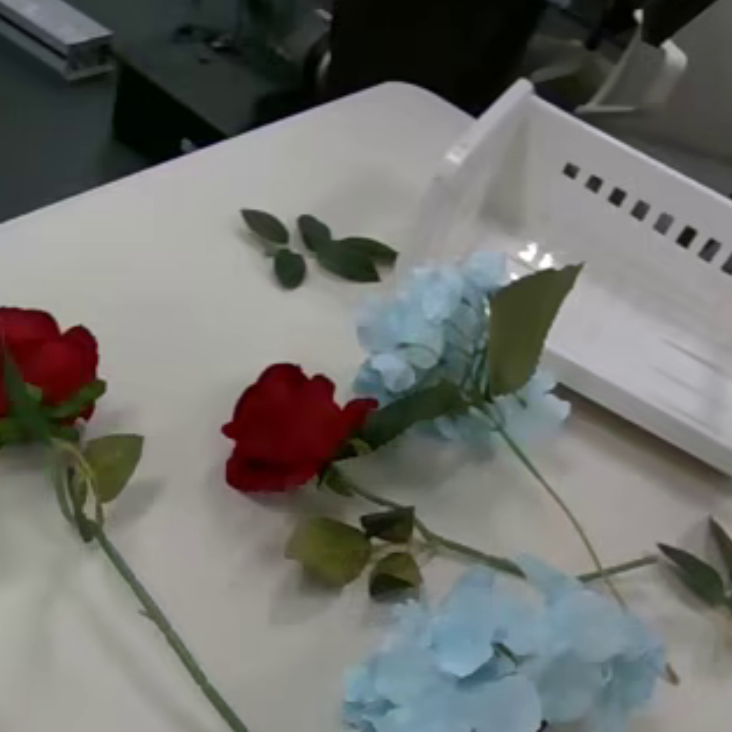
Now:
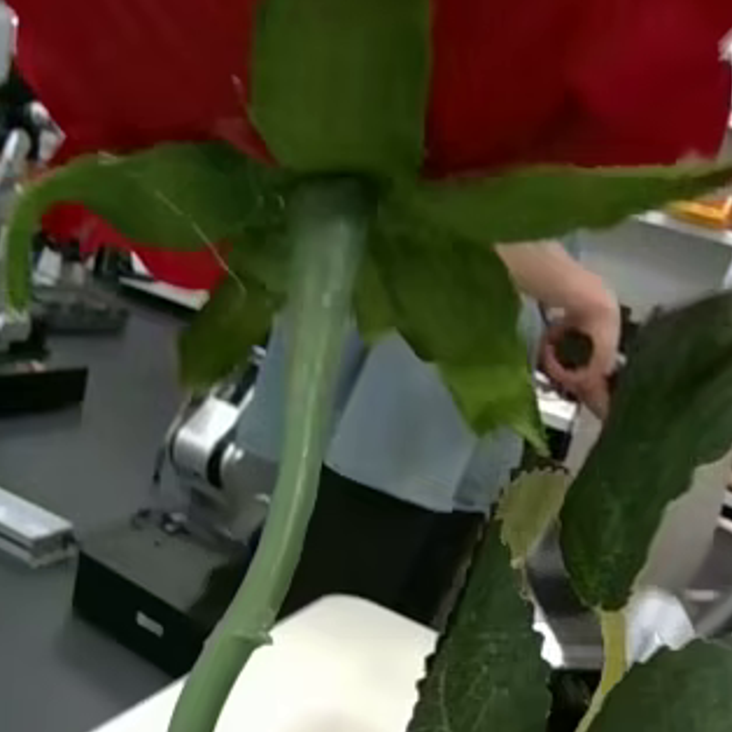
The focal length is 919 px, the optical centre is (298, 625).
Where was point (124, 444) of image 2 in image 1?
out of view
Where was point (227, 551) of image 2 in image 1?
[277, 77]
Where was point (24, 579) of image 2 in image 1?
[60, 93]
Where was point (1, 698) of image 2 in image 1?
hidden
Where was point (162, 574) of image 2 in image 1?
[208, 95]
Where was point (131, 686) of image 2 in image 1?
hidden
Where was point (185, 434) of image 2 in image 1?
out of view
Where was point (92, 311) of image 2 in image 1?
out of view
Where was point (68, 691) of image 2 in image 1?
hidden
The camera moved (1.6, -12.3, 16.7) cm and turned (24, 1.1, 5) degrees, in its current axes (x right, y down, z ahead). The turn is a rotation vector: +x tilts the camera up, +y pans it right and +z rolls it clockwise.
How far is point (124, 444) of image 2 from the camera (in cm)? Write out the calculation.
Same point in image 1: out of view, so can't triangulate
Depth ~ 371.2 cm
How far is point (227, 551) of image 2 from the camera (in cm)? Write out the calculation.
Same point in image 1: (277, 77)
Lens distortion: too large to triangulate
Depth ~ 249.9 cm
